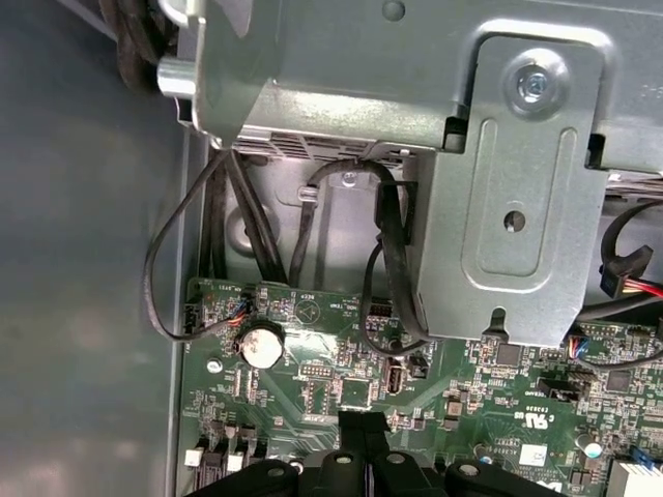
Q: Quick one: in the image, is the motherboard at pixel (491, 401) down or up from the grey metal bracket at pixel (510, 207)?
[A] down [B] up
A: [A] down
Q: With the gripper fingers opening to 10 cm, is the grey metal bracket narrow enough to fit between them?
[A] No [B] Yes
A: [B] Yes
Q: So to get the motherboard at pixel (491, 401) to the grey metal bracket, are we moving it closer to the camera or farther from the camera?
[A] closer [B] farther
A: [A] closer
